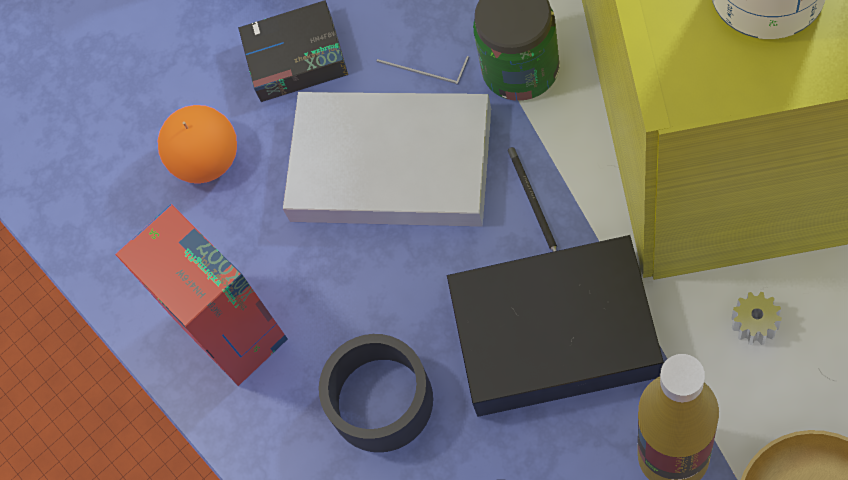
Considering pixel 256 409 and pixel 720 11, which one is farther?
pixel 256 409

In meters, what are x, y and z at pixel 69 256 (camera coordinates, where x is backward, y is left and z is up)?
(-1.334, 0.336, -0.016)

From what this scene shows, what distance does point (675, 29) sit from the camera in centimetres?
101.3

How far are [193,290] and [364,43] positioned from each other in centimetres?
37.0

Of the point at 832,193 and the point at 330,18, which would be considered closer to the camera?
the point at 832,193

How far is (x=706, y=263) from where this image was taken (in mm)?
1227

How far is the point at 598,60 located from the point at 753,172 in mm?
271

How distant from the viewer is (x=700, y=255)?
47.52 inches

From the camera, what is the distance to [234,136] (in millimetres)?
1316

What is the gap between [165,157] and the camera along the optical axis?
1.301 m

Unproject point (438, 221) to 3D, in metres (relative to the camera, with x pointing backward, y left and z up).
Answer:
(-1.285, -0.013, 0.017)

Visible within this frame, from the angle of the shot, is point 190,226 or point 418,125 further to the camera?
point 418,125

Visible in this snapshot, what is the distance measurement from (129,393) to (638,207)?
4.186ft

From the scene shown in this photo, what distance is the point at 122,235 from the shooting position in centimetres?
133.5

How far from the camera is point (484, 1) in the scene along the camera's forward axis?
126.0 cm

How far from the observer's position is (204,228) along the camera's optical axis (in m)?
1.326

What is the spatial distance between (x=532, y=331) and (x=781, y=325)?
217 mm
